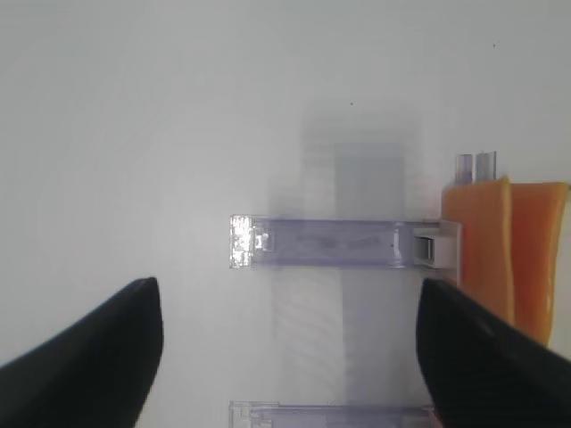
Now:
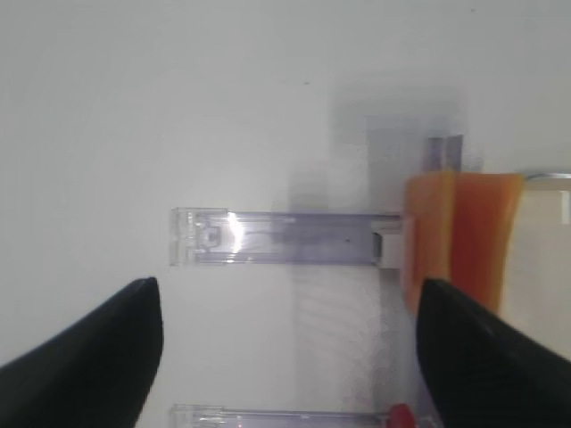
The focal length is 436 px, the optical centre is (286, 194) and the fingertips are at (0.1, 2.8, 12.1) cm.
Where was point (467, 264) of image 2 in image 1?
[523, 262]
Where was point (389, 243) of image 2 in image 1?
[441, 246]
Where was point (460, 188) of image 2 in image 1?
[515, 196]
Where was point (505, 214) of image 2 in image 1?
[554, 218]
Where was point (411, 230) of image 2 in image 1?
[461, 234]
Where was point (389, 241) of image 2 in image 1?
[441, 244]
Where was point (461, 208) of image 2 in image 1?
[517, 213]
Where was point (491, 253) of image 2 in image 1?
[547, 251]
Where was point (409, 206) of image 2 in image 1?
[452, 214]
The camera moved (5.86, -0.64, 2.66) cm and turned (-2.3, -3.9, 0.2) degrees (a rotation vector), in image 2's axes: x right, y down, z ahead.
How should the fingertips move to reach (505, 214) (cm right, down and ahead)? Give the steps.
Match in image 1: (554, 218)
Lens distortion: small
With the camera's turn undone = (554, 218) rotated by (2.3, 3.9, -0.2) degrees = (596, 200)
Disparity in x = 596 - 505 = 91 px
Pixels from centre = 596 - 286 = 310 px
Depth = (focal length · move right - pixels from centre · move ahead) / disparity = (436 · 5.86 - 310 · 2.66) / 91 = (2554.96 - 824.6) / 91 = 1730.36 / 91 = 19.0 cm
Right of the camera = (x - centre x) · depth / focal length = (505 - 286) · 19.0 / 436 = 9.5 cm
Down from the camera = (y - centre y) · depth / focal length = (214 - 194) · 19.0 / 436 = 0.9 cm
Offset = (right, down, depth) - fingertips = (9.5, 0.9, 19.0) - (0.1, 2.8, 12.1) = (9.4, -1.9, 6.9) cm
Is that point where the fingertips would close? no
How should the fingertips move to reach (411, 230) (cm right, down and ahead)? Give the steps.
Match in image 1: (461, 234)
Lens distortion: small
With the camera's turn undone = (461, 234) rotated by (2.3, 3.9, -0.2) degrees = (496, 217)
Disparity in x = 496 - 411 = 85 px
Pixels from centre = 496 - 286 = 210 px
Depth = (focal length · move right - pixels from centre · move ahead) / disparity = (436 · 5.86 - 210 · 2.66) / 85 = (2554.96 - 558.6) / 85 = 1996.36 / 85 = 23.5 cm
Right of the camera = (x - centre x) · depth / focal length = (411 - 286) · 23.5 / 436 = 6.7 cm
Down from the camera = (y - centre y) · depth / focal length = (230 - 194) · 23.5 / 436 = 1.9 cm
Offset = (right, down, depth) - fingertips = (6.7, 1.9, 23.5) - (0.1, 2.8, 12.1) = (6.6, -0.9, 11.4) cm
Is that point where the fingertips would close? no
